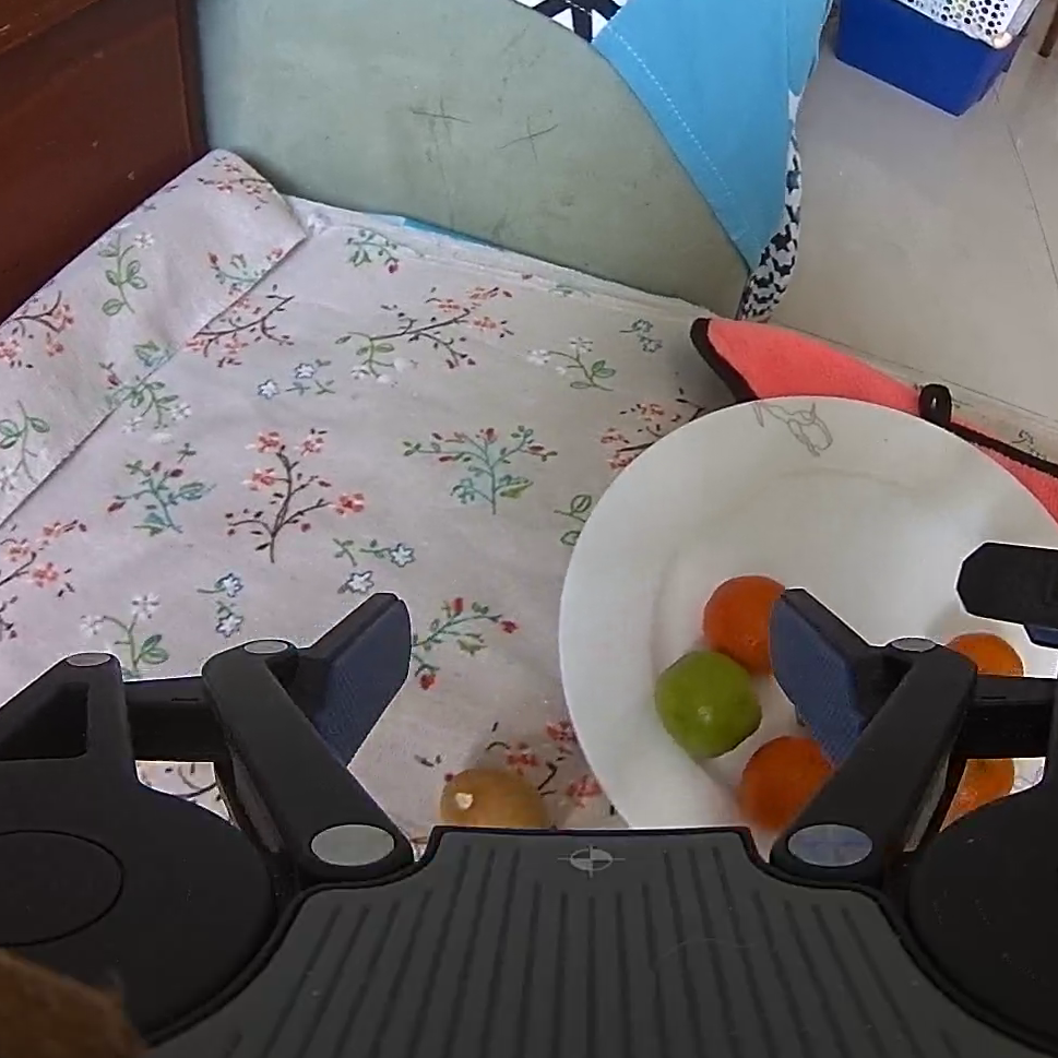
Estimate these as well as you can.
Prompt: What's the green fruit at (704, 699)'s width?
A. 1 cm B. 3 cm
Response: B. 3 cm

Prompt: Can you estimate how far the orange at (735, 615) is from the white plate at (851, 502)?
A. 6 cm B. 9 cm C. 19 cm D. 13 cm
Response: B. 9 cm

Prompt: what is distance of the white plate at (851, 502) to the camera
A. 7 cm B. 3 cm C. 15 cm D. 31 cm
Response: D. 31 cm

